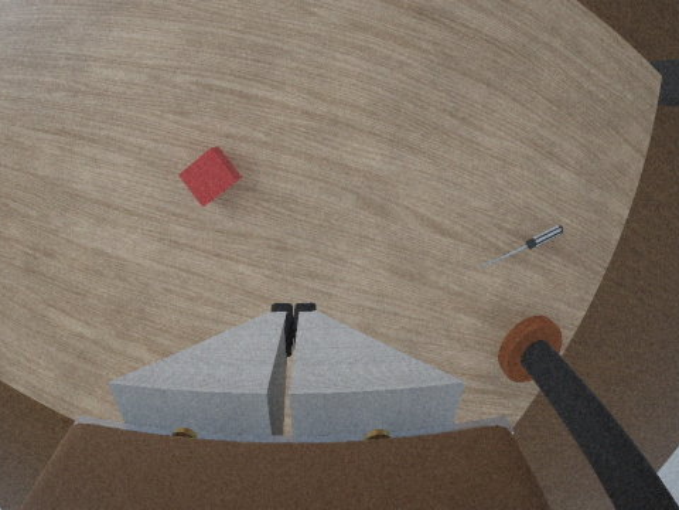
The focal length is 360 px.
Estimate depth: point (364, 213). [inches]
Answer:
13.4 in
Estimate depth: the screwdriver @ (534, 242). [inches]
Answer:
13.9 in
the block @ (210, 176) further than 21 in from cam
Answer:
no
